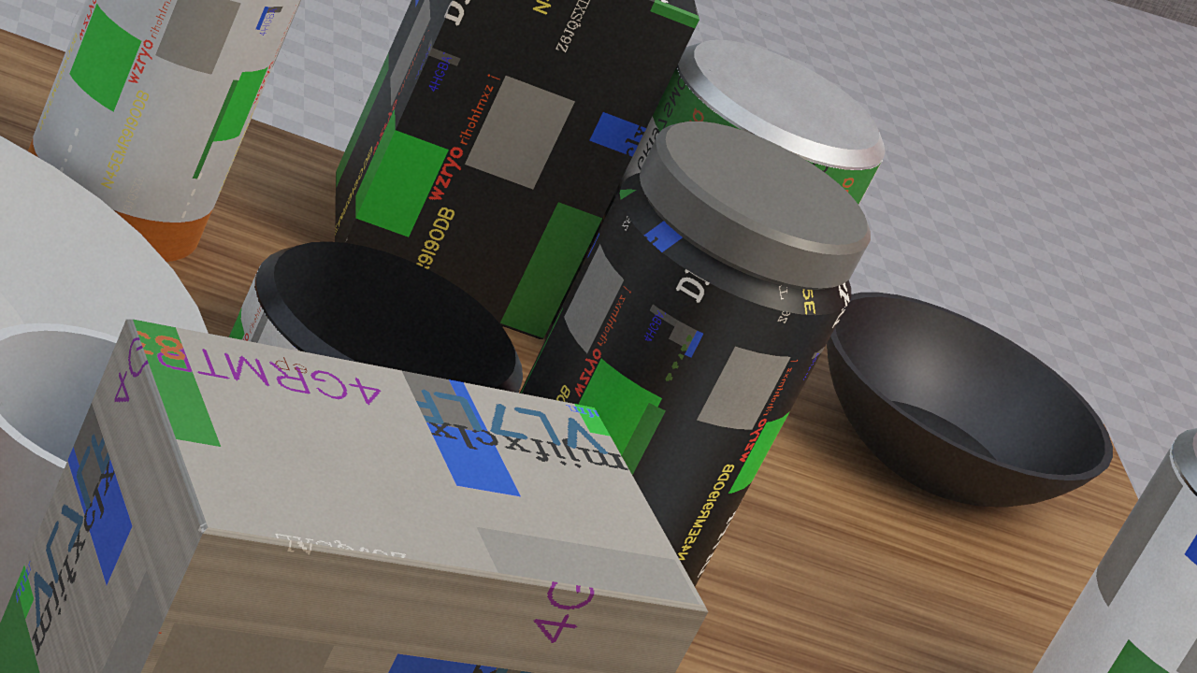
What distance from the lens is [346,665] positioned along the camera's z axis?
0.505 metres

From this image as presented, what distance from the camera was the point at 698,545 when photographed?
833mm

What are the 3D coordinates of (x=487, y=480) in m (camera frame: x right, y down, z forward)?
(-0.020, 0.026, 0.531)

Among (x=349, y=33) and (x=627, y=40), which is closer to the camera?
(x=627, y=40)

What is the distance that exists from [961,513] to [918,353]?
0.255 feet

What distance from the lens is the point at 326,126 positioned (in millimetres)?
2607

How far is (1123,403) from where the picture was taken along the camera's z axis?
9.343 feet

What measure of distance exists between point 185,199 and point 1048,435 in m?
0.328

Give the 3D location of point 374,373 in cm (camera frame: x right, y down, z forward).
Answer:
(-4.2, 0.7, 54.8)

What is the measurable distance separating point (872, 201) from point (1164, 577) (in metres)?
2.217

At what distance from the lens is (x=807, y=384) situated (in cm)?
102.9

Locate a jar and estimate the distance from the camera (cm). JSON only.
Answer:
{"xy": [703, 318], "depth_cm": 78.9}

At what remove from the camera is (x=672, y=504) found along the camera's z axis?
0.817 meters

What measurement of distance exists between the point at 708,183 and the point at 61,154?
21.6cm

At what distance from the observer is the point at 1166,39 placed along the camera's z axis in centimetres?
404.0

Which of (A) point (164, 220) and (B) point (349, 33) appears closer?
(A) point (164, 220)

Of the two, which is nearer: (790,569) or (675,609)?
(675,609)

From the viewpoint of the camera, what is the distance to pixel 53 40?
8.261ft
